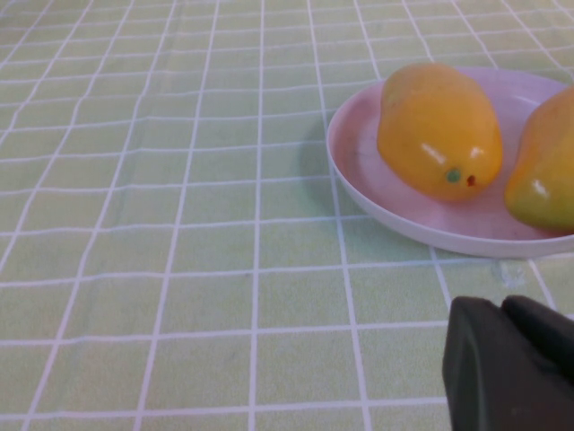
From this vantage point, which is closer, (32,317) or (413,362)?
(413,362)

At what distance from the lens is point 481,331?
0.092 metres

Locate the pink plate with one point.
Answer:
(359, 175)

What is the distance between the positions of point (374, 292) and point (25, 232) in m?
0.214

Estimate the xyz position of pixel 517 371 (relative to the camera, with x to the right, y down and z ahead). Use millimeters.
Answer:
(35, 22, 81)

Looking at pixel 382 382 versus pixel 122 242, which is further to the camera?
pixel 122 242

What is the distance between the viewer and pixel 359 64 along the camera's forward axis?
18.55 inches

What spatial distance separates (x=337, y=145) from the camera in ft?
1.185

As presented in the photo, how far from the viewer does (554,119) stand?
293 millimetres

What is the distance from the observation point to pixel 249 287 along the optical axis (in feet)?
0.948

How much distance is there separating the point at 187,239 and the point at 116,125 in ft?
0.492

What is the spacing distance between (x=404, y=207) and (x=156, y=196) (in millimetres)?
158

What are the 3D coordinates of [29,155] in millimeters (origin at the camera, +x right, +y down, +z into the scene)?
(-184, -49, 397)

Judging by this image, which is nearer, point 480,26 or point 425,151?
point 425,151

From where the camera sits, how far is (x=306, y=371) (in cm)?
24.9

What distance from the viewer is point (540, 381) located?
0.079 m

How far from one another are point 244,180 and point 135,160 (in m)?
0.083

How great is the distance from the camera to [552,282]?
0.279 m
